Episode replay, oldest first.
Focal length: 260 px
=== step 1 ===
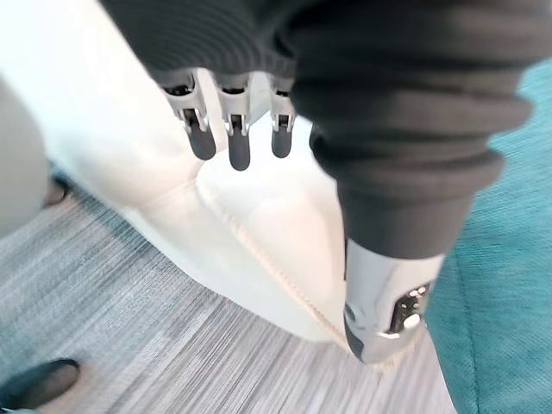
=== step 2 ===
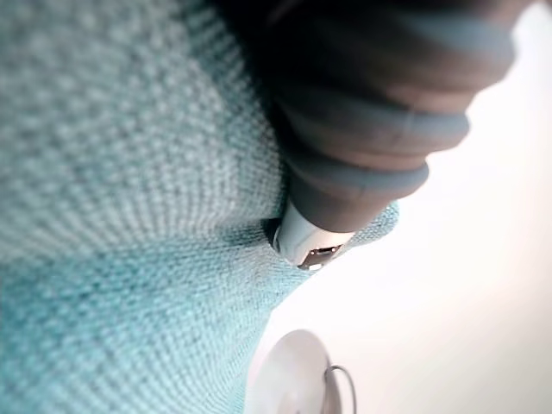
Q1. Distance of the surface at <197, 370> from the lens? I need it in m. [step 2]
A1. Its depth is about 0.093 m.

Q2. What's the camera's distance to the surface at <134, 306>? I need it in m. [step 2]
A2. It's 0.070 m away.

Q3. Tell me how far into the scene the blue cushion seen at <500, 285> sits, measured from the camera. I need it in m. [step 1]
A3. About 0.155 m.

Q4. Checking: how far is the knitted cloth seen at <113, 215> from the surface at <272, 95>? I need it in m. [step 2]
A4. Close to 0.048 m.

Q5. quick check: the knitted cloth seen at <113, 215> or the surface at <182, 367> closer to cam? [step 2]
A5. Looks like the knitted cloth seen at <113, 215>.

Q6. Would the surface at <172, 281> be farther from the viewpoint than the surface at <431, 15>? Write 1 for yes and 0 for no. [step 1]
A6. 1

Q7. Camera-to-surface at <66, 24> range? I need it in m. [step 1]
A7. Approximately 0.204 m.

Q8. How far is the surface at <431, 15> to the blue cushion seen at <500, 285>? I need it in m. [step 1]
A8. I'd say 0.174 m.

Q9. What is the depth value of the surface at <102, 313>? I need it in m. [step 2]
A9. The camera is 0.063 m from the surface at <102, 313>.

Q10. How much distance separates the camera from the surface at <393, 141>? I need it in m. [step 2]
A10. 0.058 m from the camera.

